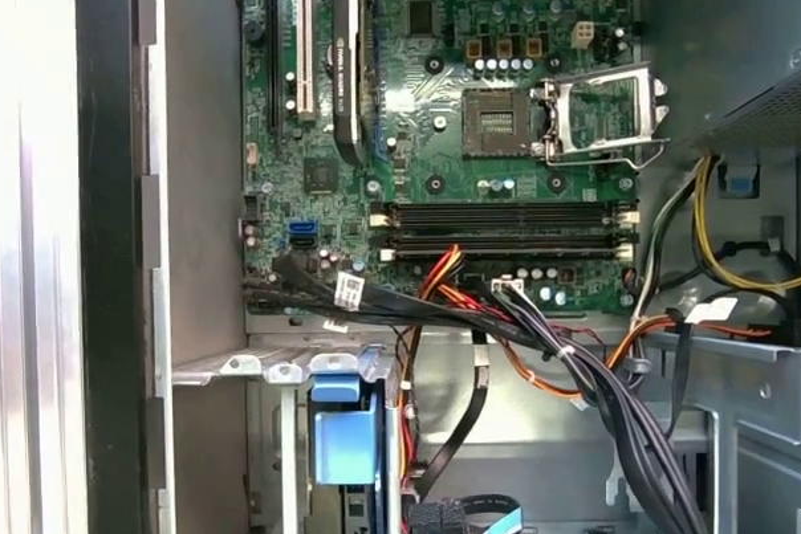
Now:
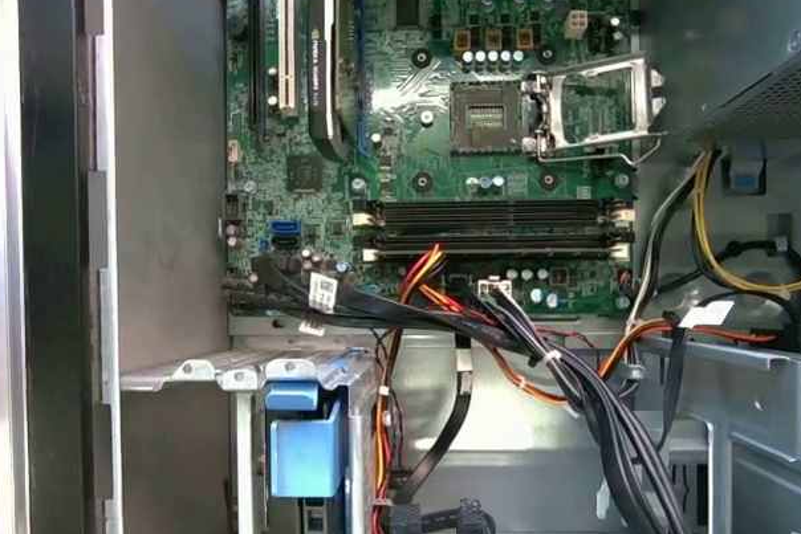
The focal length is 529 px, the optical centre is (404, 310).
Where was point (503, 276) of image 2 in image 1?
[514, 275]
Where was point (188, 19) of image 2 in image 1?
[212, 25]
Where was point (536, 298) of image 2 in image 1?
[545, 296]
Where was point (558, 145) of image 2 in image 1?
[566, 150]
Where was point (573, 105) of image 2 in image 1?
[579, 112]
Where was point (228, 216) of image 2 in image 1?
[247, 217]
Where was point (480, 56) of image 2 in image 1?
[491, 64]
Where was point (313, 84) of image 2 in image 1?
[338, 90]
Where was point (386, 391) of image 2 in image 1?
[408, 385]
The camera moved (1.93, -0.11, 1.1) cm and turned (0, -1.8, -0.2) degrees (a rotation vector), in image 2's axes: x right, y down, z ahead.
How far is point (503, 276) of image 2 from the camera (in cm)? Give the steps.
Same point in image 1: (514, 275)
Lens distortion: small
With the camera's turn undone = (514, 275) rotated by (0, 1.8, 0.2) degrees = (532, 275)
Disparity in x = 532 − 503 = 29 px
Pixels from centre = 532 − 404 = 128 px
Depth = (focal length × move right − pixels from centre × move ahead) ÷ disparity = (529 × 1.93 − 128 × 1.1) ÷ 29 = (1020.97 − 140.8) ÷ 29 = 880.17 ÷ 29 = 30.4 cm
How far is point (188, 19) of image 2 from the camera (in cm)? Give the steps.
Same point in image 1: (212, 25)
Lens distortion: small
With the camera's turn undone = (212, 25) rotated by (0, 1.8, 0.2) degrees = (232, 27)
Disparity in x = 232 − 188 = 44 px
Pixels from centre = 232 − 404 = -172 px
Depth = (focal length × move right − pixels from centre × move ahead) ÷ disparity = (529 × 1.93 − (-172) × 1.1) ÷ 44 = (1020.97 − (-189.2)) ÷ 44 = 1210.17 ÷ 44 = 27.5 cm
